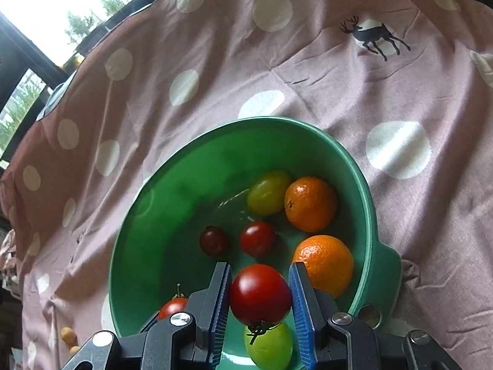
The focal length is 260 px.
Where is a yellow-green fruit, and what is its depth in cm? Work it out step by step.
Pixel: (265, 195)
Endpoints: (260, 215), (274, 171)
Size in pixels = √((274 − 260)² + (215 − 171)²) = 46 px
Physical size ≈ 3.9 cm
Distance = focal length × physical size ÷ size in pixels = 260 × 3.9 ÷ 46 = 22.0 cm
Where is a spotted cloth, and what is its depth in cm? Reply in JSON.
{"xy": [320, 18], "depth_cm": 31.1}
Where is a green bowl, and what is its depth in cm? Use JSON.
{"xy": [199, 189], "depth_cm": 25.1}
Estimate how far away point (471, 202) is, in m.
0.160
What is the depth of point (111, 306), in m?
0.167
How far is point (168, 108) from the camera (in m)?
0.410
